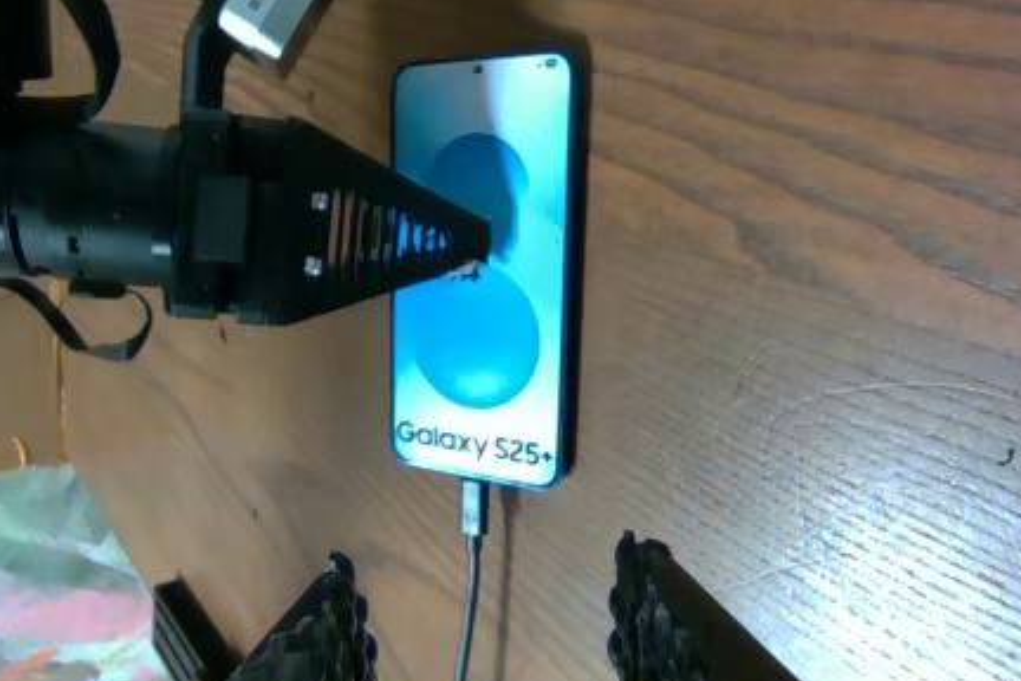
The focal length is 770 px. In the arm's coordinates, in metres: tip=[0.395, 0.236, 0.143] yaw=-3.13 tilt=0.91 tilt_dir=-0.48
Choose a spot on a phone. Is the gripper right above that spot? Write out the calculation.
Phone: pixel (490, 131)
Going straight down, the gripper lands at: (915, 463)
Gap right in the image ≈ -0.137 m
Gap up in the image ≈ 0.104 m
Image right, in the arm's axes = (cos(yaw), sin(yaw)) = (cos(-3.13), sin(-3.13)) = (-1.000, -0.012)
Image up, in the arm's axes = (-sin(yaw), cos(yaw)) = (0.012, -1.000)
Move = gap right × image right + gap up × image up = -0.137 × (-1.000, -0.012) + 0.104 × (0.012, -1.000) = (0.138, -0.102) m
Target = tip + move = (0.395, 0.236) + (0.138, -0.102) = (0.533, 0.134) m
Length of the move = √(0.138² + (-0.102)²) = 0.172 m
Lined up (within 0.02 m)? 0.172 ≥ 0.02, so no
